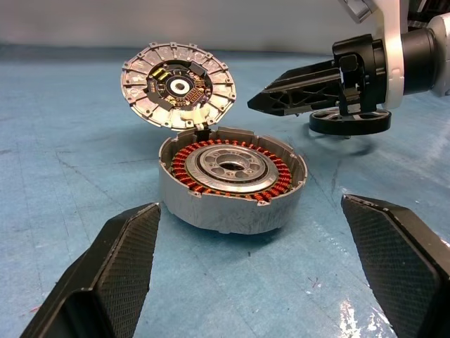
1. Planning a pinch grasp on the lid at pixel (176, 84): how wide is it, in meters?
The physical width of the lid at pixel (176, 84) comes out to 0.089 m.
